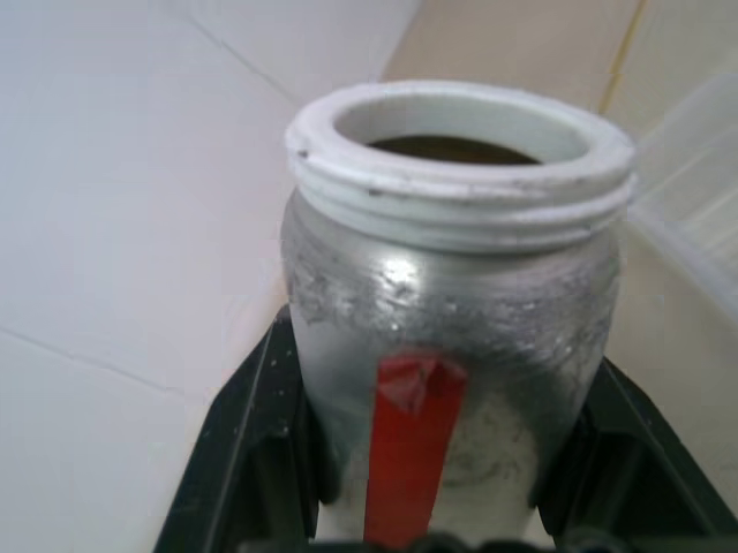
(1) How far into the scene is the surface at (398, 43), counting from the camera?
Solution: 671 mm
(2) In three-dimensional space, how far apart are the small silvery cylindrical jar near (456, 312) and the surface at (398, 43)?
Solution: 713 mm
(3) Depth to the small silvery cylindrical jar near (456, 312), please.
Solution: 53 mm
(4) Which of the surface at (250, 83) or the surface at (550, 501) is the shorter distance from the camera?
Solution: the surface at (550, 501)
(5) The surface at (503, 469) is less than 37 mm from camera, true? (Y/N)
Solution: N
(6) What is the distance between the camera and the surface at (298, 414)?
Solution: 61 mm
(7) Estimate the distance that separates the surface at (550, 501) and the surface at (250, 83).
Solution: 602 mm
